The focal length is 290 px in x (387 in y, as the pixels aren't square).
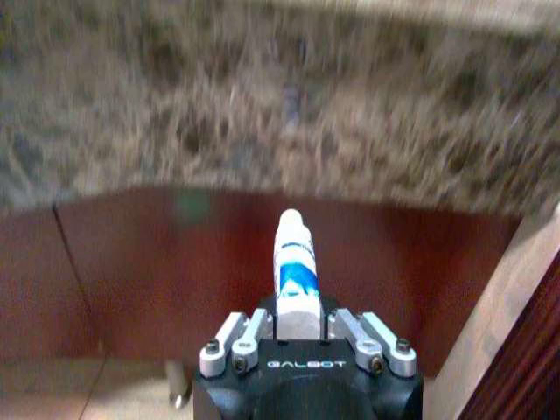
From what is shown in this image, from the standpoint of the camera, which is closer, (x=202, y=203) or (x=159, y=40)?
(x=159, y=40)

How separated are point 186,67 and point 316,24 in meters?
0.15

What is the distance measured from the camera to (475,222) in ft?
1.47

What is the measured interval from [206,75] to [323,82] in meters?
0.14

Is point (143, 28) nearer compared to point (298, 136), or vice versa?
point (143, 28)

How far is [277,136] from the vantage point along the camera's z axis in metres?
0.36

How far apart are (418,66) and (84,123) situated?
1.286 feet

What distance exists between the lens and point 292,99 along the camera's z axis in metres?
0.34

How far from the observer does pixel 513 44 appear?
0.30m

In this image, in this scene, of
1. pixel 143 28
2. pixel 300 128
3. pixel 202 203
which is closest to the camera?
pixel 143 28

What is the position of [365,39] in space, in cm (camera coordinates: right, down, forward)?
(9.0, -14.6, 31.0)

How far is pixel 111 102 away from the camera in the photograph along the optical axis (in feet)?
1.08

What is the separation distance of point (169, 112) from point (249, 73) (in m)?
0.10

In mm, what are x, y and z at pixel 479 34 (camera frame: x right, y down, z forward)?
(216, -151, 311)

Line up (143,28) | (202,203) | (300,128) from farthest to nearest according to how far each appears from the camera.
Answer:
(202,203), (300,128), (143,28)

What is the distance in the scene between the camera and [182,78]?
325 mm

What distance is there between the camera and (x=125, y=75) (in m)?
0.32

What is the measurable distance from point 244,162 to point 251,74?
0.08 metres

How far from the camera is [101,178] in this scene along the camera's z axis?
0.37 metres

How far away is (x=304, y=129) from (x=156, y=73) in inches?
7.02

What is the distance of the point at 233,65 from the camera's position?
32.2 cm

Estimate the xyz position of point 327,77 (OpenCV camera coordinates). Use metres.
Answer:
(0.052, -0.122, 0.331)

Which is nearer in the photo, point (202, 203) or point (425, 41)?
point (425, 41)
